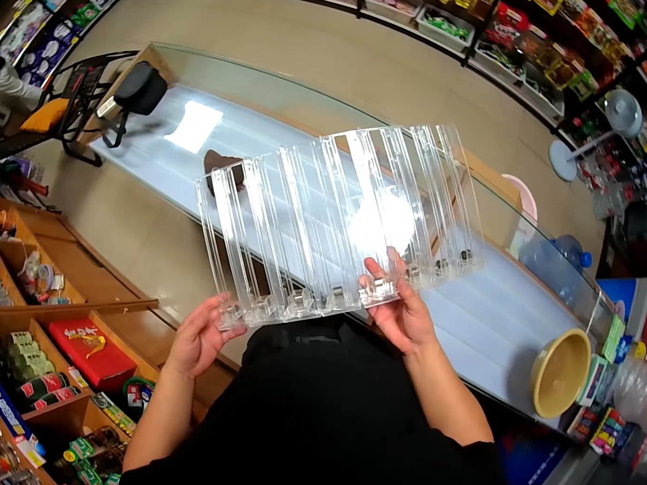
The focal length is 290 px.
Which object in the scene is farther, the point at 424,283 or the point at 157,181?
the point at 157,181

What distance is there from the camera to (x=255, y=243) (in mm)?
469

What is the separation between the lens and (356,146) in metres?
0.453

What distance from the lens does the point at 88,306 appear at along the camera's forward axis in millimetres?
937

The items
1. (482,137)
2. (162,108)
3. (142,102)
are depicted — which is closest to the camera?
(142,102)

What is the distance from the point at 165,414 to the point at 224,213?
37.0 centimetres

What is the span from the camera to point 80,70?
48.42 inches

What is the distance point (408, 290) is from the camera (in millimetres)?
420

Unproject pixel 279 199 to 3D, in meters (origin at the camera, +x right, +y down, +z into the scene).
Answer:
(-0.071, -0.071, 0.464)

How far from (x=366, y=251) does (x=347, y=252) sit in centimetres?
3.2

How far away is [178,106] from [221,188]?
700mm

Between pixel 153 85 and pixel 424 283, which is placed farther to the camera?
pixel 153 85

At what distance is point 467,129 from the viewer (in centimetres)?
175.4

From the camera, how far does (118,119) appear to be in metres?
0.664

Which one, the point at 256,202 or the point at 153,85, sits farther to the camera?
the point at 153,85

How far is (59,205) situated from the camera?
1.642m

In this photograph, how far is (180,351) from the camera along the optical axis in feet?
1.328

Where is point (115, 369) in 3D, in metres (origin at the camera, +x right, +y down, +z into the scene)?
(-0.759, 0.475, 0.783)

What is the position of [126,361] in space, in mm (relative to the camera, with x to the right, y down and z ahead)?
(-760, 471, 861)

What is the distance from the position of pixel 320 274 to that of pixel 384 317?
0.137 m

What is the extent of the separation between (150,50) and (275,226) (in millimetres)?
946

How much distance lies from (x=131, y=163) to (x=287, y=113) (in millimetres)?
550

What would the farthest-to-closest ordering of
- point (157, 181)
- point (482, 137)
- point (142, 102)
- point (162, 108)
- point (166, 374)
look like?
point (482, 137), point (162, 108), point (157, 181), point (142, 102), point (166, 374)
